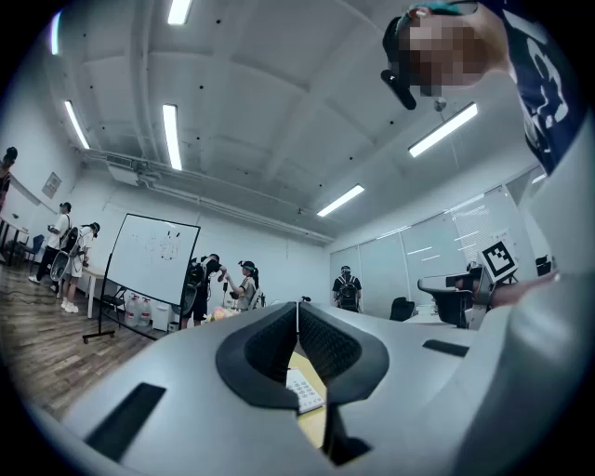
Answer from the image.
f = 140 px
The estimated depth of the surface at 311,139 from the camera is 8.2 feet.
Measured from the camera, the surface at 366,127 is 6.9 feet away.
Of the surface at 265,172 and the surface at 349,210, nearest the camera position is the surface at 265,172.
Relative to the camera, the surface at 247,133 sits at a depth of 7.7 feet.
The camera is separated from the surface at 245,141 by 8.3 feet.
The estimated depth of the surface at 297,178 from the camera is 11.4 feet.
The distance of the surface at 311,139 from the surface at 247,133 is about 4.3 feet.
